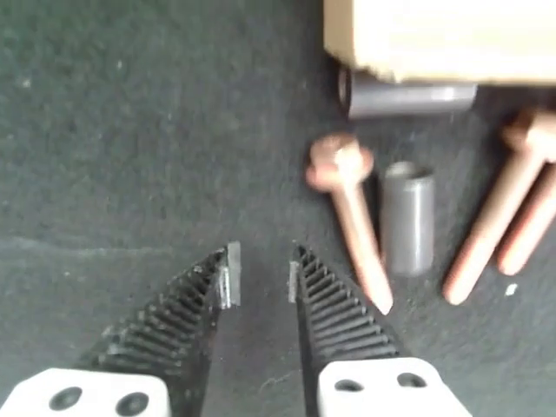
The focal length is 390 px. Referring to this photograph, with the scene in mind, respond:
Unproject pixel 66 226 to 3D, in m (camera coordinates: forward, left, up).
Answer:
(0.126, 0.065, -0.008)

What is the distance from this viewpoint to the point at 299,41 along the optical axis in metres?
0.104

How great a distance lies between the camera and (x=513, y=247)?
133 millimetres

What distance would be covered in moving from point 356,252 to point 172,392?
0.076m

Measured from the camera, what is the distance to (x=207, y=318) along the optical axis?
0.333 feet

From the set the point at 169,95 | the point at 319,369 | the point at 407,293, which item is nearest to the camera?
the point at 319,369

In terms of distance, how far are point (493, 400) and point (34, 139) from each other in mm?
199

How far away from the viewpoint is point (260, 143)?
11.5 centimetres

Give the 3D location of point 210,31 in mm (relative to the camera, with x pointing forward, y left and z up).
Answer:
(103, 16, 44)

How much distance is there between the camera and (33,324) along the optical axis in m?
0.142

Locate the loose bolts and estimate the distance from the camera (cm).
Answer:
(358, 239), 12.7 cm

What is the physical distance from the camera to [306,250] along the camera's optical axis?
0.415 ft

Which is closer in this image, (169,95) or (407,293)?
(169,95)

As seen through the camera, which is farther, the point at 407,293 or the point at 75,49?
the point at 407,293

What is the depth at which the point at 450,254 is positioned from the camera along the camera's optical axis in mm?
137

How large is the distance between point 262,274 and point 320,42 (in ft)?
0.245

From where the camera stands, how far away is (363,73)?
97mm

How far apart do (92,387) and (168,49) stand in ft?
0.265
